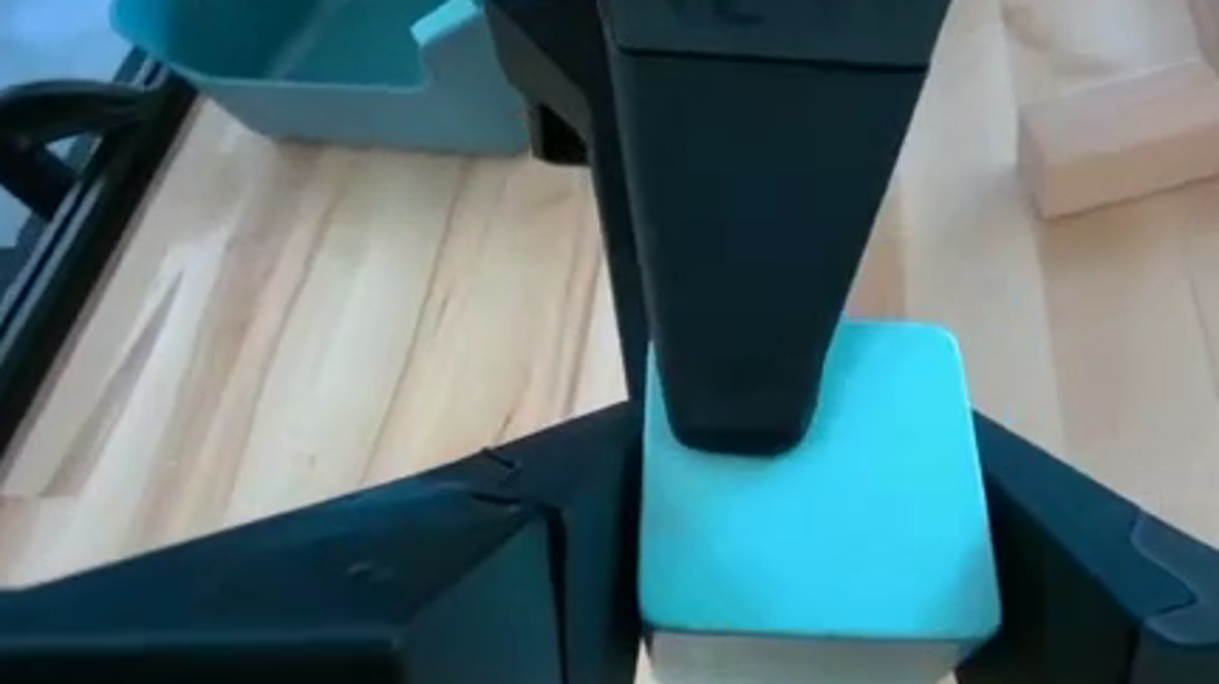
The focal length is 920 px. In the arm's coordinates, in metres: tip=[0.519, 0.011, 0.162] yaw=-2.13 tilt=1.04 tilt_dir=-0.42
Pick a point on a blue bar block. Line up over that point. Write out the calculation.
Blue bar block: pixel (815, 561)
Spot straight below the gripper: (781, 445)
Offset right in the image ≈ 0.005 m
Offset up in the image ≈ -0.023 m
Image right, in the arm's axes = (cos(yaw), sin(yaw)) = (cos(-2.13), sin(-2.13)) = (-0.531, -0.848)
Image up, in the arm's axes = (-sin(yaw), cos(yaw)) = (0.848, -0.531)
Move = offset right * image right + offset up * image up = 0.005 * (-0.531, -0.848) + (-0.023) * (0.848, -0.531) = (-0.022, 0.008) m
New position = tip + move = (0.519, 0.011) + (-0.022, 0.008) = (0.497, 0.019) m
Length of the move = sqrt((-0.022)^2 + 0.008^2) = 0.023 m
Lined up before moving (within 0.02 m)? 0.023 >= 0.02, so no
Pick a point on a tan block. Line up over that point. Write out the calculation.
Tan block: pixel (1129, 137)
Spot straight below the gripper: (781, 445)
Offset right in the image ≈ 0.100 m
Offset up in the image ≈ 0.162 m
Image right, in the arm's axes = (cos(yaw), sin(yaw)) = (cos(-2.13), sin(-2.13)) = (-0.531, -0.848)
Image up, in the arm's axes = (-sin(yaw), cos(yaw)) = (0.848, -0.531)
Move = offset right * image right + offset up * image up = 0.100 * (-0.531, -0.848) + 0.162 * (0.848, -0.531) = (0.084, -0.171) m
New position = tip + move = (0.519, 0.011) + (0.084, -0.171) = (0.603, -0.160) m
Length of the move = sqrt(0.084^2 + (-0.171)^2) = 0.191 m
Lined up before moving (within 0.02 m)? 0.191 >= 0.02, so no
